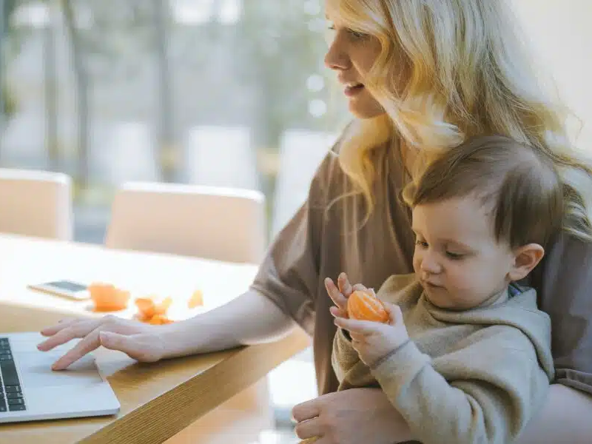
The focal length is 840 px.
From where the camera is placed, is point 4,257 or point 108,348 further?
point 4,257

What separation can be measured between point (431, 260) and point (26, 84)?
10.4 ft

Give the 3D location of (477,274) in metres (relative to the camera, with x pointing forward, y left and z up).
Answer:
(1.17, -0.25, -0.07)

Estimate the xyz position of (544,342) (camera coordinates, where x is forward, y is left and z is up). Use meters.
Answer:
(1.17, -0.34, -0.16)

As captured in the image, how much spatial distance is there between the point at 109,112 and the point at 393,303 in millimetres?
2626

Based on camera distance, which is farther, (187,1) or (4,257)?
(187,1)

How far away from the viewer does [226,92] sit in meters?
3.44

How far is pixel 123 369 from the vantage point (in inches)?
49.6

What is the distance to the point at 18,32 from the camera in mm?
3899

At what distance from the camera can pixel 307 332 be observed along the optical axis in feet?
5.29

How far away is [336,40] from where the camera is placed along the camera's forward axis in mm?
1444

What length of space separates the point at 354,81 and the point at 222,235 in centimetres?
94

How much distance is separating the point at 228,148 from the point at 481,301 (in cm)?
236

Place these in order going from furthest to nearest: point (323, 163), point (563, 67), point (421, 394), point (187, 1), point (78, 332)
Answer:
point (187, 1) > point (563, 67) > point (323, 163) > point (78, 332) > point (421, 394)

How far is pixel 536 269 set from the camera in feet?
4.15

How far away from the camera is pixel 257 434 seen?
6.14 feet

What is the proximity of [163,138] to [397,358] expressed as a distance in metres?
2.69

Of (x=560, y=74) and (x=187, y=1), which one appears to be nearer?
(x=560, y=74)

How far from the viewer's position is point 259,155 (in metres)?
3.40

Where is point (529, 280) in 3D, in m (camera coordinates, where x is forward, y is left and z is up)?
(1.27, -0.35, -0.09)

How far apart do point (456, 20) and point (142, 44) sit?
8.14ft

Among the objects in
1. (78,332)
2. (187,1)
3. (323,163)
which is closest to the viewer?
(78,332)

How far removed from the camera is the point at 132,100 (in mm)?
3638
